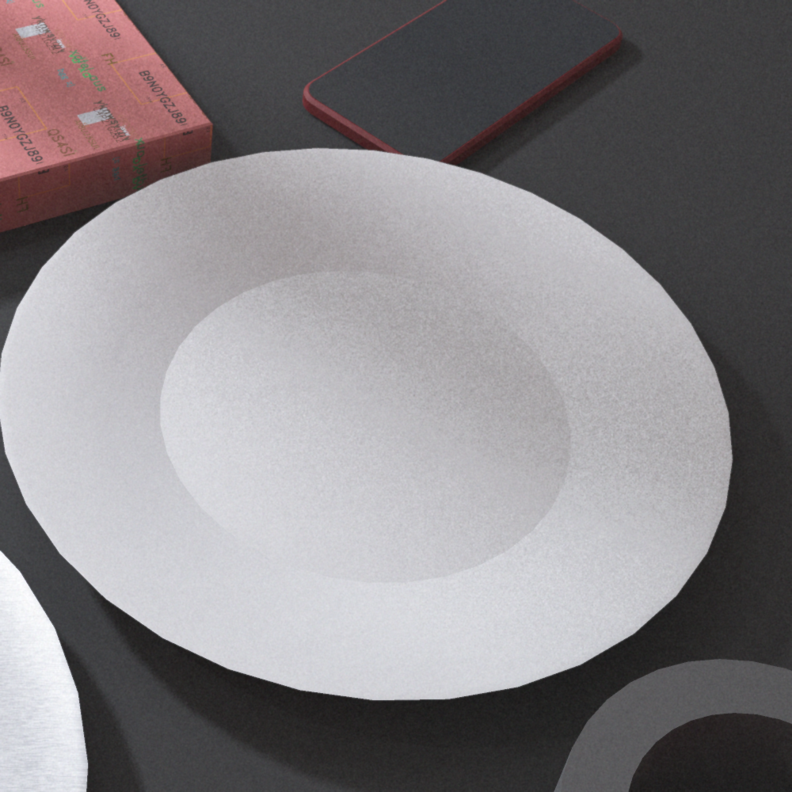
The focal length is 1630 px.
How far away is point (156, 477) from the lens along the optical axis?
53.5 cm

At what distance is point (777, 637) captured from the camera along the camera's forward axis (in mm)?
533

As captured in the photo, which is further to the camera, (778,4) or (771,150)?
(778,4)

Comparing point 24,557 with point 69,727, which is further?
point 24,557

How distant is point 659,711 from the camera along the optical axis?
45.0cm

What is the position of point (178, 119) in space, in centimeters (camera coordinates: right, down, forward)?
(-8.4, -10.7, 62.9)

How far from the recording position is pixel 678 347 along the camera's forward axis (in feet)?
1.945

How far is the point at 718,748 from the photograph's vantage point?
0.467 meters

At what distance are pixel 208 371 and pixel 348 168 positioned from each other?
4.42 inches

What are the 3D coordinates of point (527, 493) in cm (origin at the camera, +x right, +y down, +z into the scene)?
(4.5, 3.3, 55.5)

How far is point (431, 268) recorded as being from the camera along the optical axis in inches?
24.46

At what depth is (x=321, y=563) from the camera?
0.524m

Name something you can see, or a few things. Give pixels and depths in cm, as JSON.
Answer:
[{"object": "plate", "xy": [364, 424], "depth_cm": 56.6}]

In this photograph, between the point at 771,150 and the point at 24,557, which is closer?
the point at 24,557

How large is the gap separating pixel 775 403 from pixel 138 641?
0.255 metres

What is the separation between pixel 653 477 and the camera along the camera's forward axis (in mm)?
555

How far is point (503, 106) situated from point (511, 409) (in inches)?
6.70

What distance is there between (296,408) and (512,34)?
247 millimetres
